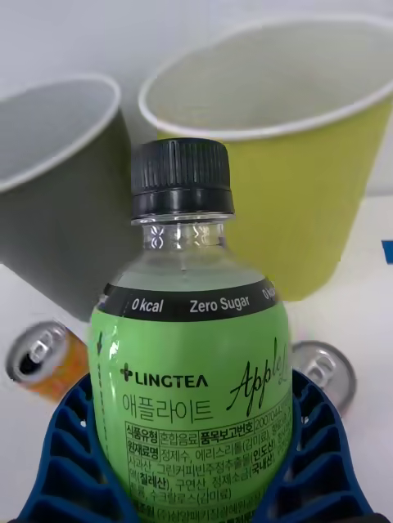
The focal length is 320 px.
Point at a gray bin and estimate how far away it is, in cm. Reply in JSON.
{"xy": [56, 212], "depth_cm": 26.8}
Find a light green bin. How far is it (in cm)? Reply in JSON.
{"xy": [327, 187], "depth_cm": 23.6}
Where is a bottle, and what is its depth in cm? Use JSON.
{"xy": [192, 359], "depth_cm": 7.6}
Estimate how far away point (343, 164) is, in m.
0.221
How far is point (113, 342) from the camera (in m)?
0.082
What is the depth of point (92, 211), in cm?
28.8
